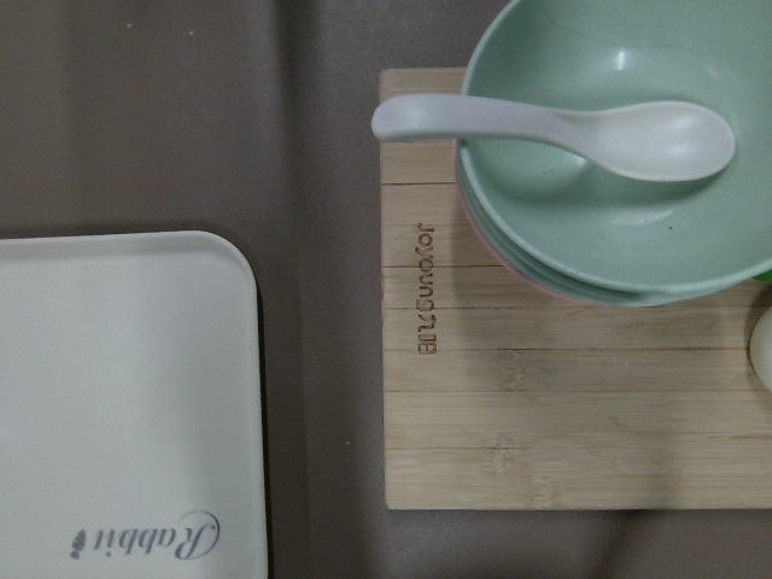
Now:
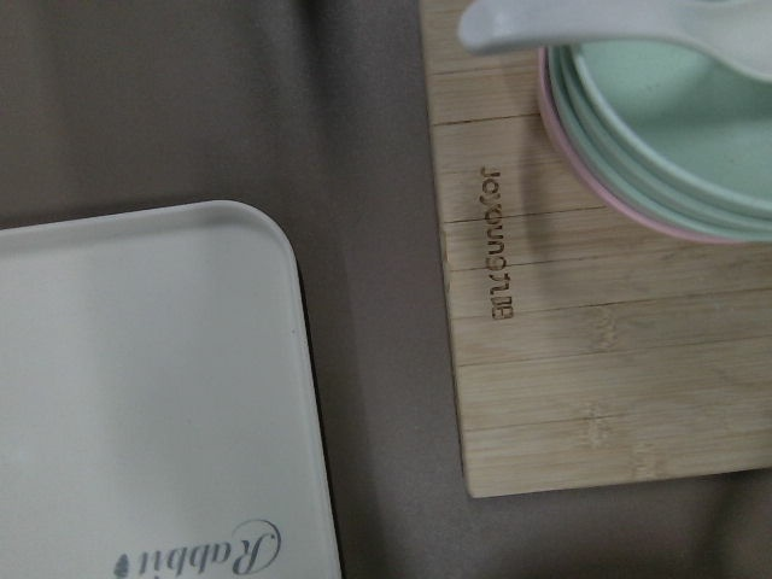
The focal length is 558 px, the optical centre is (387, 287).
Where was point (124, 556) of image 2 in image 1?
[83, 532]
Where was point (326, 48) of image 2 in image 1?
[301, 112]
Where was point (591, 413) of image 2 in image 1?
[497, 443]
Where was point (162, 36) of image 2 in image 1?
[166, 91]
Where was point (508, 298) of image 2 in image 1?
[433, 336]
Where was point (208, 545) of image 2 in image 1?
[156, 529]
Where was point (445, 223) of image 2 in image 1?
[384, 267]
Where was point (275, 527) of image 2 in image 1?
[216, 519]
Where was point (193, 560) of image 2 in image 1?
[142, 541]
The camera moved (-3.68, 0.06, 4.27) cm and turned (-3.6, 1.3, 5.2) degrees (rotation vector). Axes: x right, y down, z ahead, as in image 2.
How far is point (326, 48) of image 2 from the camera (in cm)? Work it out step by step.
Match in image 1: (301, 112)
Lens distortion: small
With the camera's turn undone = (301, 112) rotated by (3.6, -1.3, -5.2) degrees = (268, 81)
Parallax in x = 268 - 326 = -58 px
Pixels from centre = 268 - 387 = -119 px
Depth = (focal length × move right - pixels from centre × move ahead) / parallax = (558 × (-3.68) - (-119) × 4.27) / (-58) = (-2053.44 - (-508.13)) / (-58) = -1545.31 / (-58) = 26.6 cm
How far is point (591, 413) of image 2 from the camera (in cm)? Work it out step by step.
Match in image 1: (497, 443)
Lens distortion: small
With the camera's turn undone = (497, 443) rotated by (3.6, -1.3, -5.2) degrees = (494, 395)
Parallax in x = 494 - 591 = -97 px
Pixels from centre = 494 - 387 = 107 px
Depth = (focal length × move right - pixels from centre × move ahead) / parallax = (558 × (-3.68) - 107 × 4.27) / (-97) = (-2053.44 - 456.89) / (-97) = -2510.33 / (-97) = 25.9 cm
